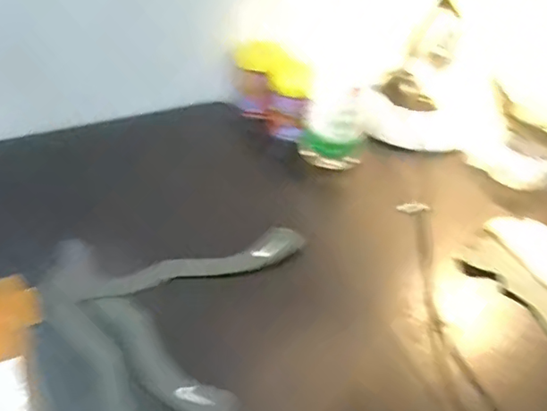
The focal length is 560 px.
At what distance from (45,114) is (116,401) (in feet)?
1.455

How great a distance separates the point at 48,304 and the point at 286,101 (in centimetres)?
34.6

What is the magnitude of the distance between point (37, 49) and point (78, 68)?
8.0 cm

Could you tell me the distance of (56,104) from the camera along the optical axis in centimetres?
75.5

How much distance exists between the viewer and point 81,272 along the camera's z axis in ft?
1.725

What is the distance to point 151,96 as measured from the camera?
886mm

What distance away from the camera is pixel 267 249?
0.564 meters

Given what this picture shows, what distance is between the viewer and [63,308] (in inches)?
19.89

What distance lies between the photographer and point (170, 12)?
2.677ft

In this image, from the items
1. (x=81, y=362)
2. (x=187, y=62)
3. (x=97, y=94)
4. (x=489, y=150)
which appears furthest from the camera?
(x=187, y=62)

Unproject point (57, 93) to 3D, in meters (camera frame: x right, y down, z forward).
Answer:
(-0.285, -0.148, 0.741)

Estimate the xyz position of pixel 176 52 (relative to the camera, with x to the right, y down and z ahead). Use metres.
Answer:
(-0.151, -0.238, 0.871)

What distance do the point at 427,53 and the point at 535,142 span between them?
0.716 feet

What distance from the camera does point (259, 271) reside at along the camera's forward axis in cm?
55.1

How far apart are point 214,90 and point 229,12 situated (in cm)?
13.6

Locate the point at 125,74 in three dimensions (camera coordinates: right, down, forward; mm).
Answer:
(-216, -192, 820)

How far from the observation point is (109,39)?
754mm

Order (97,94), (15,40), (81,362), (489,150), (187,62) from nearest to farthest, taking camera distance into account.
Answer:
(81,362) < (15,40) < (489,150) < (97,94) < (187,62)

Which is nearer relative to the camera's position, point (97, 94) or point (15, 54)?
point (15, 54)

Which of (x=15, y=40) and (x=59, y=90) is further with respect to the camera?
(x=59, y=90)

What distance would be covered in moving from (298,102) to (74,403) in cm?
39.8

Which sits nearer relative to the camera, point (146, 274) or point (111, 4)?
point (146, 274)

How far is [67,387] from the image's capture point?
457 millimetres
